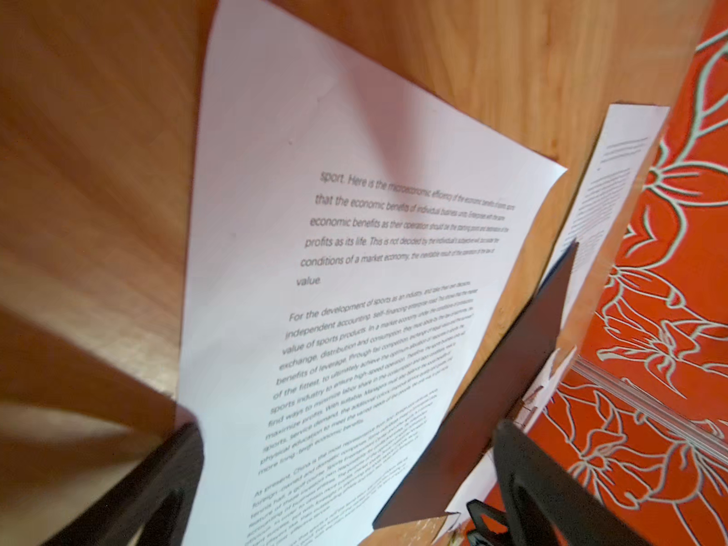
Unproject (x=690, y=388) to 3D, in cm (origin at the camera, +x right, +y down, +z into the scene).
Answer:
(73.7, 24.4, 75.1)

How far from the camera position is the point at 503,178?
15.9cm

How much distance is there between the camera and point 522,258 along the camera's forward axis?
23.1 cm

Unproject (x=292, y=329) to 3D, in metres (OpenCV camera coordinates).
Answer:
(-0.024, 0.018, 0.103)

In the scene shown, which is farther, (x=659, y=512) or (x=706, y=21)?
(x=659, y=512)

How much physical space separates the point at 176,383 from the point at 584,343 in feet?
3.55

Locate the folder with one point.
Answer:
(484, 405)

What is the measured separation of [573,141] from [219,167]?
0.23 m

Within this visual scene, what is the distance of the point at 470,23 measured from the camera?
0.328 ft

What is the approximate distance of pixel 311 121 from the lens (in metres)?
0.08

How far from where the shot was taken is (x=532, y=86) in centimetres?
14.2

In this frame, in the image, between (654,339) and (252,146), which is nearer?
(252,146)

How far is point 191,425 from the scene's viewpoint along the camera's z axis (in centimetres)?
8.9

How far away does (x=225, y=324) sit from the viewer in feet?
0.28

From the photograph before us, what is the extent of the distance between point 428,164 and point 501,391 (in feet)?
1.14

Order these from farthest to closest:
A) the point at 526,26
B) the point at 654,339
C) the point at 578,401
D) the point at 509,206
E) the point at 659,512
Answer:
the point at 578,401 > the point at 659,512 > the point at 654,339 > the point at 509,206 > the point at 526,26

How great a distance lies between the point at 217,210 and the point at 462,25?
0.09 meters

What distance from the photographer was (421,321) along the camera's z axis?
0.543ft
